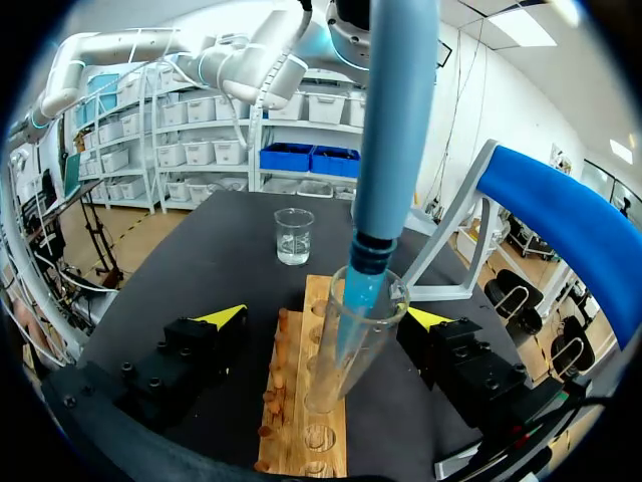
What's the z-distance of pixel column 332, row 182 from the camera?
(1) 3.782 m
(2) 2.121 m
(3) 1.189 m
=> 2
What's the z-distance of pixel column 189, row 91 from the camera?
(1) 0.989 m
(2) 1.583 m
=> 2
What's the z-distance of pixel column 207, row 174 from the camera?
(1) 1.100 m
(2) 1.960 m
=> 2
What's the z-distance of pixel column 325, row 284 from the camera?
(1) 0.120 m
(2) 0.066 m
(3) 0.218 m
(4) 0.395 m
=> 3
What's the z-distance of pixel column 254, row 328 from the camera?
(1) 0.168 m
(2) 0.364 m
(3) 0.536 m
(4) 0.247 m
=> 4
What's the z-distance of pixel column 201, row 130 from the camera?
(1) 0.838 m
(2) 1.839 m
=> 2
